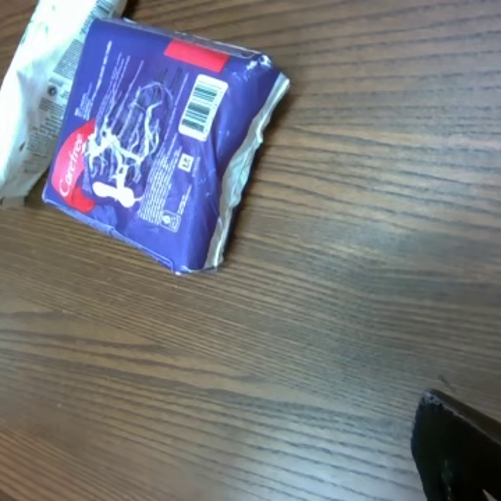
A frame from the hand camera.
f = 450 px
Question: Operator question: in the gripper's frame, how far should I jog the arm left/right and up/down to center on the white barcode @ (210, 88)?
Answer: Right by 0.9cm / up by 4.9cm

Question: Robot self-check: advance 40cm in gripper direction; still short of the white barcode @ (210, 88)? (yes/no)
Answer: No

